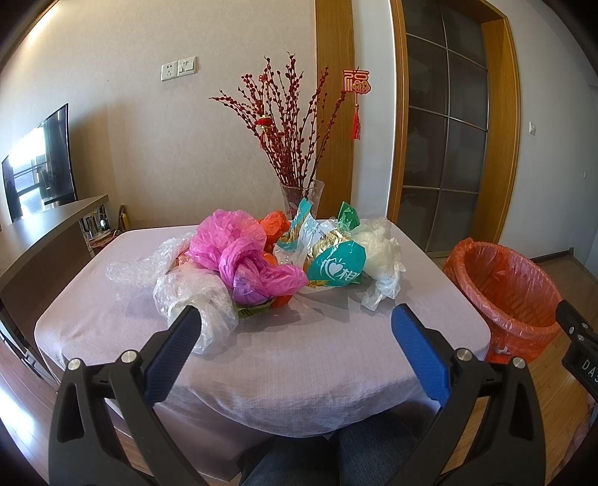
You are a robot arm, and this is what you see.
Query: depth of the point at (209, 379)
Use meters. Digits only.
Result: 0.18
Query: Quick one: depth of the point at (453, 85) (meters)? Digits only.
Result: 0.95
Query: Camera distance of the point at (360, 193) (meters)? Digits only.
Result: 1.01
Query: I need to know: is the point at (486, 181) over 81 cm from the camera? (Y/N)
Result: Y
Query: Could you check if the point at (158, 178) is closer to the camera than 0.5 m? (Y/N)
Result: N
